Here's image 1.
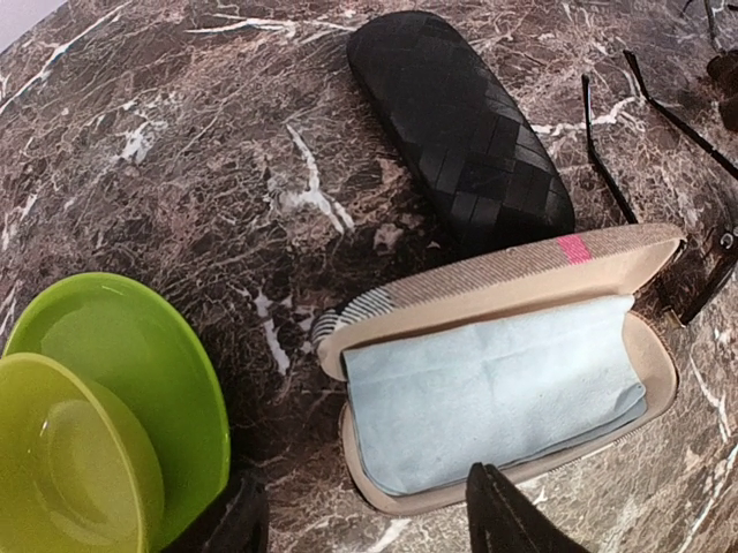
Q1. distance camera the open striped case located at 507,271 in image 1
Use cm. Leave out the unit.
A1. 11.4

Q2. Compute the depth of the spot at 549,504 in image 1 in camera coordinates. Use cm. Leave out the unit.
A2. 15.8

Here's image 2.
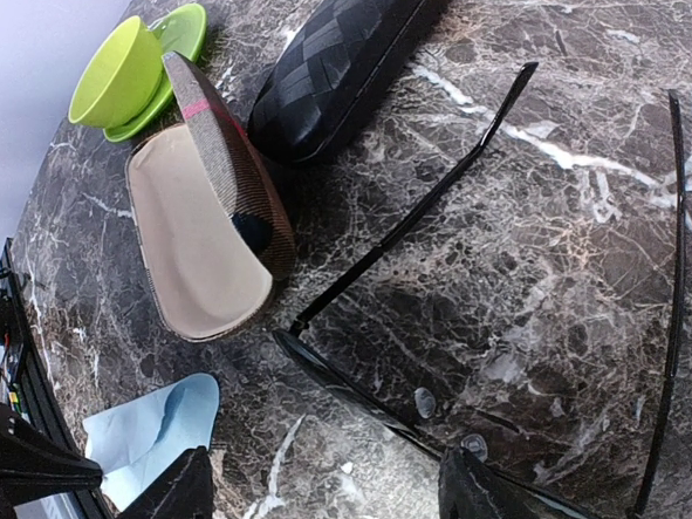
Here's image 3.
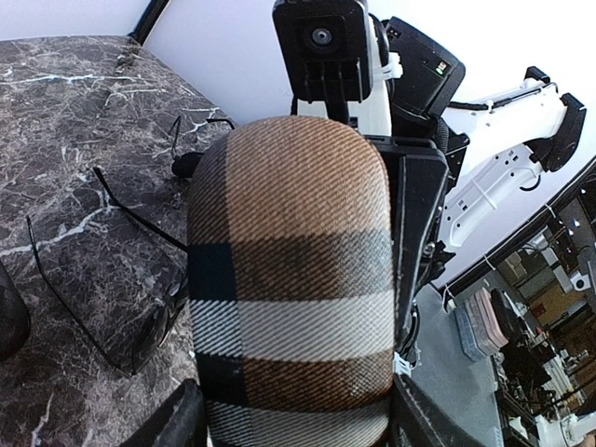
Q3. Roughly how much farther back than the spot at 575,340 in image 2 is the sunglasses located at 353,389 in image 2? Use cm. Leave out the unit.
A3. 3.7

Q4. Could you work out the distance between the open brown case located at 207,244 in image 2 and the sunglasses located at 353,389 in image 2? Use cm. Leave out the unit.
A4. 11.0

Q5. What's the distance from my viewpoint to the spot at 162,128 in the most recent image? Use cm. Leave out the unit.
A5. 44.0

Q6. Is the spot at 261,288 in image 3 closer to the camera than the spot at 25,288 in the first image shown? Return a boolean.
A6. True

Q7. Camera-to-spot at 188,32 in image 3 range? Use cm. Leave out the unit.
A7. 63.7

